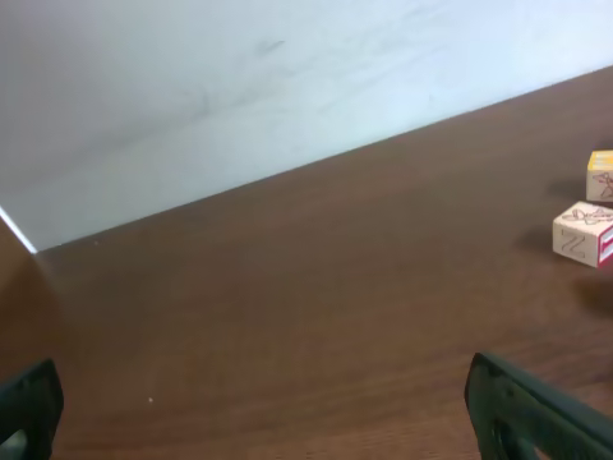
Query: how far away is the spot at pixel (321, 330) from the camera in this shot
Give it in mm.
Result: I'd say 335 millimeters.
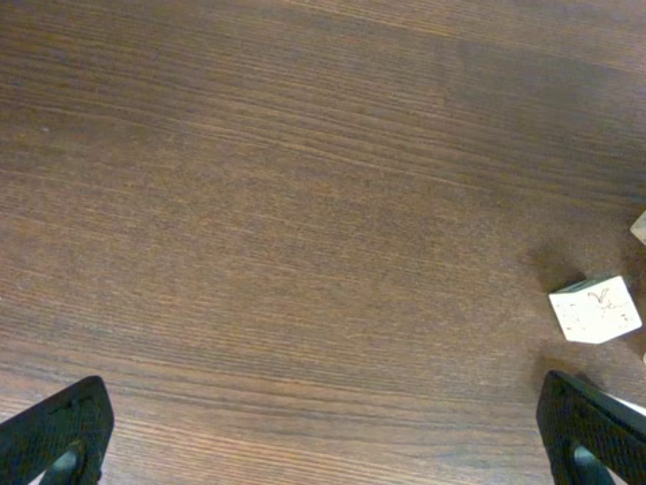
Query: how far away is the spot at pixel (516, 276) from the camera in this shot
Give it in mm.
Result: I'd say 273 millimeters.
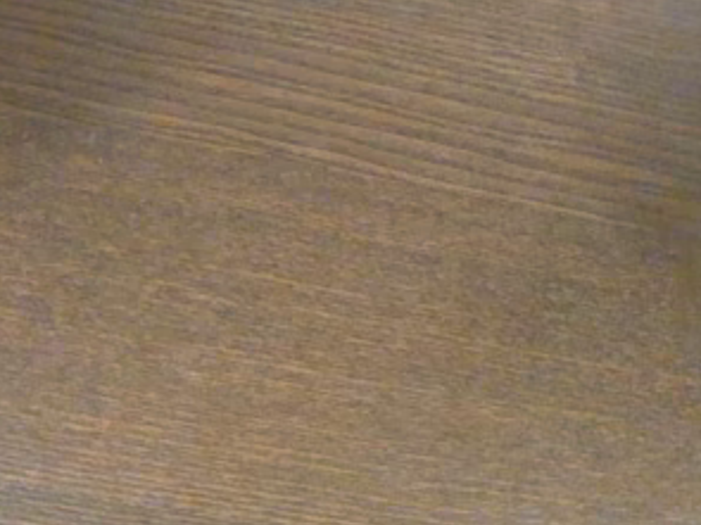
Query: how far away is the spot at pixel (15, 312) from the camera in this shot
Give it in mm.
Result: I'd say 271 millimeters.
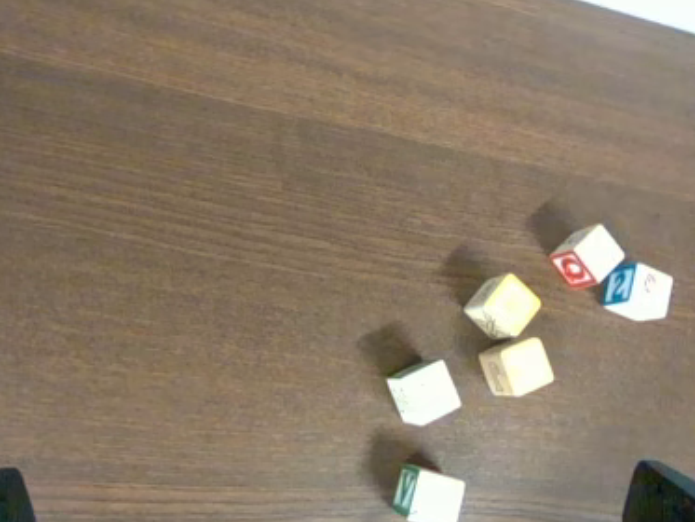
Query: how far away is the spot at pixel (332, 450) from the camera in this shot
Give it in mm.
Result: I'd say 370 millimeters.
